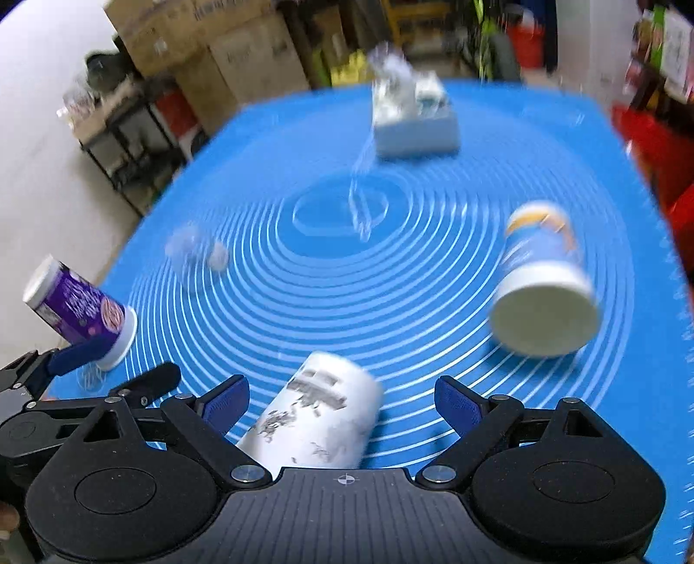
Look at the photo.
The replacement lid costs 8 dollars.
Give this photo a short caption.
Gripper reaching toward containers on a ringed table

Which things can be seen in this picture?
A blue surface with white rings, a purple container with a white lid, other cylindrical containers, a tissue box, cardboard boxes and a black gripper.

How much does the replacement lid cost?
The replacement lid costs 8 dollars.

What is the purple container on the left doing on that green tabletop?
The tabletop is blue, not green.

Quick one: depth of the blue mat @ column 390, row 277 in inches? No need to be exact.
10

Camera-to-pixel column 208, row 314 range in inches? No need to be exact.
11

